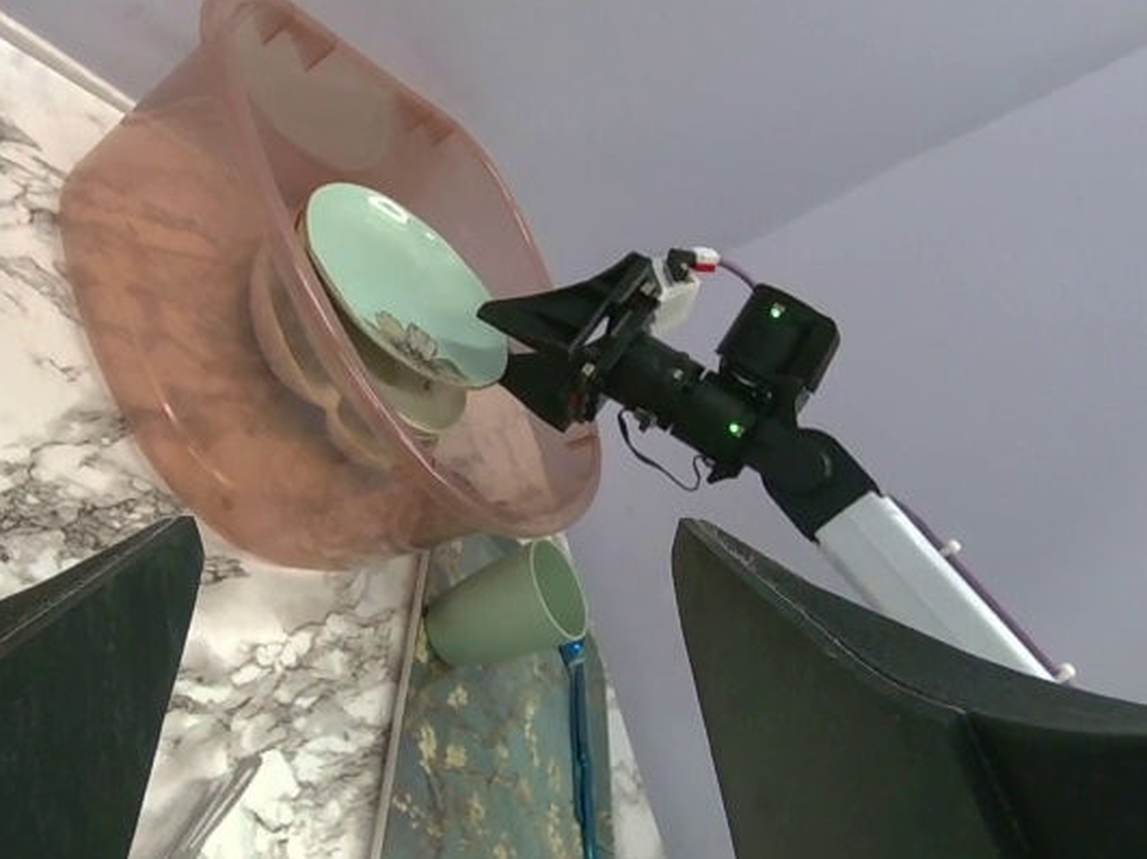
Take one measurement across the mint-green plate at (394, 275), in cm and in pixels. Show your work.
Physical span ≈ 20.3 cm
Edge pixels: (313, 194), (498, 378)
Span in the image = √((498 − 313)² + (378 − 194)²) = 261 px
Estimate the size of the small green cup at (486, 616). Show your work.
Physical span ≈ 12.1 cm
Edge pixels: (428, 637), (578, 583)
Span in the image = √((578 − 428)² + (637 − 583)²) = 159 px
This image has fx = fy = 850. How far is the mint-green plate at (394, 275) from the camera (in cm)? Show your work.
Depth = focal length × physical span ÷ span in the image = 850 × 20.3 ÷ 261 = 66.1 cm
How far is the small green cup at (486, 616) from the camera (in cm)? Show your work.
Depth = focal length × physical span ÷ span in the image = 850 × 12.1 ÷ 159 = 64.7 cm
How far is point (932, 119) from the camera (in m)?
0.881
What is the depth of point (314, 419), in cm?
48.4
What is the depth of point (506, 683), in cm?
71.3
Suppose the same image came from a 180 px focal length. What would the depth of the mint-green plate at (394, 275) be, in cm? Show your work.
Depth = focal length × physical span ÷ span in the image = 180 × 20.3 ÷ 261 = 14.0 cm
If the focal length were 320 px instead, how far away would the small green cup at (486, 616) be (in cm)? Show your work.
Depth = focal length × physical span ÷ span in the image = 320 × 12.1 ÷ 159 = 24.4 cm
